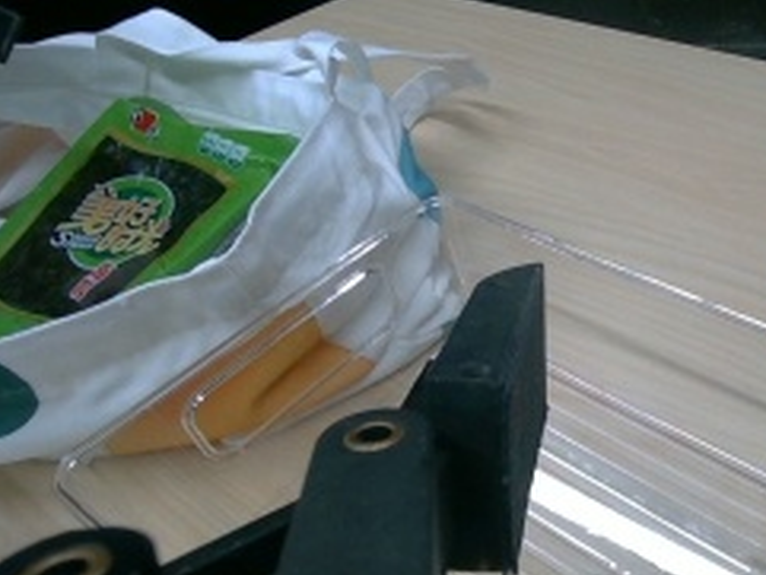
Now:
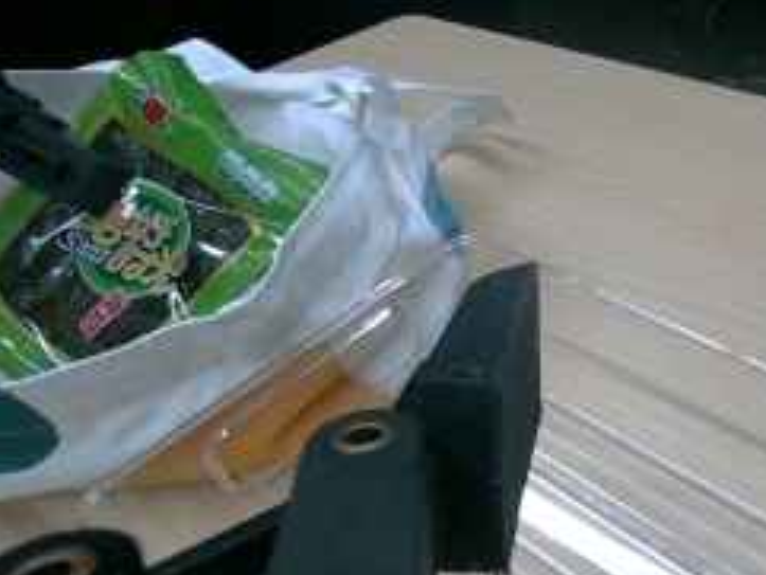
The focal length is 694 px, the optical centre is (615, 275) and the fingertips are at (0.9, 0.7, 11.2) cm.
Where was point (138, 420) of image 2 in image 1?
[117, 382]
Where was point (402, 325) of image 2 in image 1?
[380, 289]
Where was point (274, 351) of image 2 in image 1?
[252, 311]
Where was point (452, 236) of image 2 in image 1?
[426, 198]
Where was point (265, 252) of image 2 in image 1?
[240, 211]
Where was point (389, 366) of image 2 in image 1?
[368, 330]
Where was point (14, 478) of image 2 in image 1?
out of view
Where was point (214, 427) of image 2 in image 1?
[192, 390]
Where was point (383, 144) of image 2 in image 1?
[355, 110]
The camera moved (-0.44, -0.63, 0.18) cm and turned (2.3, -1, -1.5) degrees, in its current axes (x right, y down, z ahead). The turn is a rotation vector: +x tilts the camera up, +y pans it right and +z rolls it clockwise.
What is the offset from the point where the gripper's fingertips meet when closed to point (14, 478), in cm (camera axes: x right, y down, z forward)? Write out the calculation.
Match in image 1: out of view, so can't triangulate
Depth by eye ≈ 23.9 cm
Right of the camera ≈ -20.9 cm
Down from the camera ≈ 7.1 cm
Offset = (right, down, depth) − fingertips = (-20.9, 7.1, 23.9) − (0.9, 0.7, 11.2) = (-21.8, 6.4, 12.7) cm
Between the fingers? no
